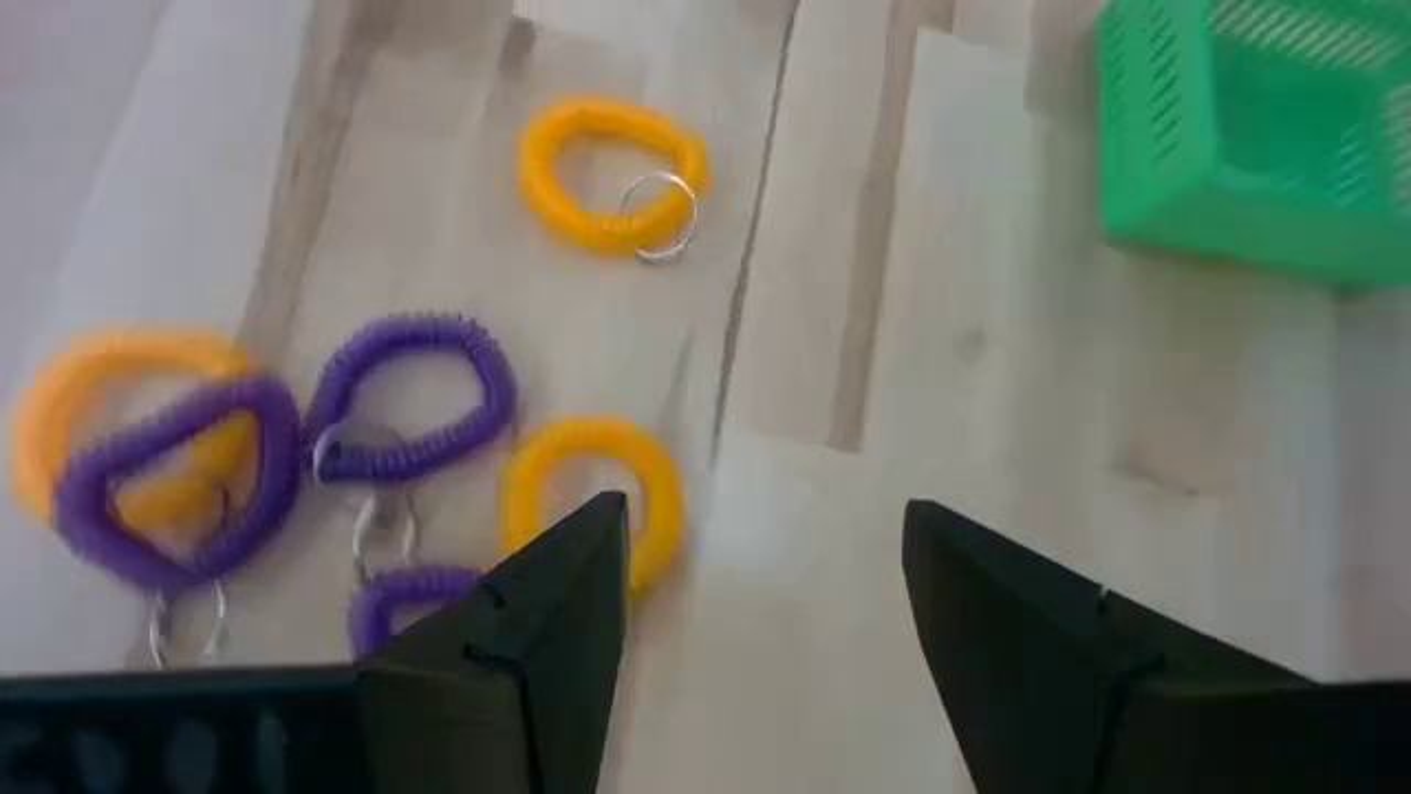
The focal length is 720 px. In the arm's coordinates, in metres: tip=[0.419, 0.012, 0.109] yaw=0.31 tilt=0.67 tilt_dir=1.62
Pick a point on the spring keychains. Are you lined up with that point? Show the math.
Spring keychains: at (413, 409)
Spot straight below the gripper: (682, 567)
Error right in the image ~ -0.074 m
Error up in the image ~ 0.040 m
Image right, in the arm's axes = (cos(yaw), sin(yaw)) = (cos(0.31), sin(0.31)) = (0.952, 0.305)
Image up, in the arm's axes = (-sin(yaw), cos(yaw)) = (-0.305, 0.952)
Move = error right * image right + error up * image up = -0.074 * (0.952, 0.305) + 0.040 * (-0.305, 0.952) = (-0.083, 0.016) m
Goal = tip + move = (0.419, 0.012) + (-0.083, 0.016) = (0.336, 0.028) m
Distance to move = sqrt((-0.083)**2 + 0.016**2) = 0.085 m
Lined up (within 0.02 m)? 0.085 >= 0.02, so no
